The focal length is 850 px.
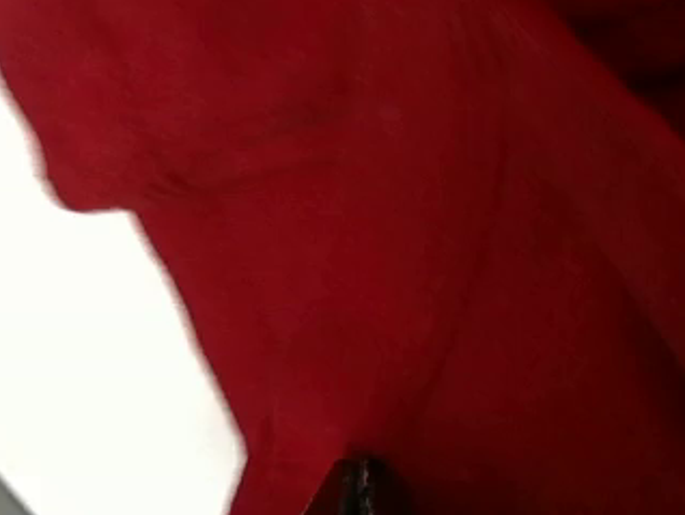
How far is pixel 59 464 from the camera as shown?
0.240 meters

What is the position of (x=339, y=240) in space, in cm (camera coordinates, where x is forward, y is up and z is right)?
(13.6, 0.2, 0.0)

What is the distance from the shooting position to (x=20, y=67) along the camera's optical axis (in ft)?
0.475

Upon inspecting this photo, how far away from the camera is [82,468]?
0.233 m

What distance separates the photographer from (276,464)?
15.2 cm

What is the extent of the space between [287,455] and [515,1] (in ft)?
0.287

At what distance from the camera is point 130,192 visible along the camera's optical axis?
0.500 ft

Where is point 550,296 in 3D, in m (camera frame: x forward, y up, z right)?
(0.111, -0.005, 0.027)

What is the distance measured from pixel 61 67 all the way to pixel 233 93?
3.1 centimetres

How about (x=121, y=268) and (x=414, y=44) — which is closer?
(x=414, y=44)

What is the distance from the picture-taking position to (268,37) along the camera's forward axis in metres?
0.125

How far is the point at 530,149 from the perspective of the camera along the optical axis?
0.344 ft

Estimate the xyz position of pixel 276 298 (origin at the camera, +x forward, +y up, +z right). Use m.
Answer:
(0.152, -0.008, -0.012)

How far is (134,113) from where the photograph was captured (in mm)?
139

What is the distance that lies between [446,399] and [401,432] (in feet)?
0.036

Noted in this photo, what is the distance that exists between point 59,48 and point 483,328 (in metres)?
0.081

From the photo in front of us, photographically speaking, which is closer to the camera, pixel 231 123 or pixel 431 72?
pixel 431 72

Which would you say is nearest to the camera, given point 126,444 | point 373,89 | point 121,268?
point 373,89

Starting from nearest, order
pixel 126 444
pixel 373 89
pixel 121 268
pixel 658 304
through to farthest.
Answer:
1. pixel 658 304
2. pixel 373 89
3. pixel 121 268
4. pixel 126 444

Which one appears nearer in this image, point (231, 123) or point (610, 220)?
point (610, 220)

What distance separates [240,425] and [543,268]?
8.6 cm

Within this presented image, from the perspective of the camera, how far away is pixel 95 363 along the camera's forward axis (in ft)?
0.677

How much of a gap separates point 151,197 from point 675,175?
0.309 ft
